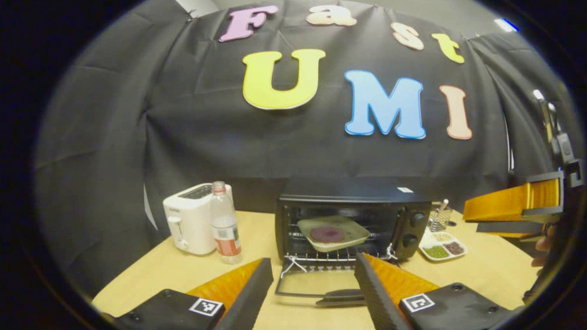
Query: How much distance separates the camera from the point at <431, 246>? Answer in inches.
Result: Approx. 14.4 inches.
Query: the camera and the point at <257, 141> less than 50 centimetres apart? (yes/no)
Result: No.
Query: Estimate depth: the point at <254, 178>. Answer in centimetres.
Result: Approx. 72.1 centimetres.
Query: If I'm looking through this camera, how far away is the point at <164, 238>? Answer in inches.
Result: Approx. 29.9 inches.
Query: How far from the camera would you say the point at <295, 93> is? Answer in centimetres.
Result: Approx. 66.1 centimetres.
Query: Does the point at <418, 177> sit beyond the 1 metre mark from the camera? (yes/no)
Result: No.
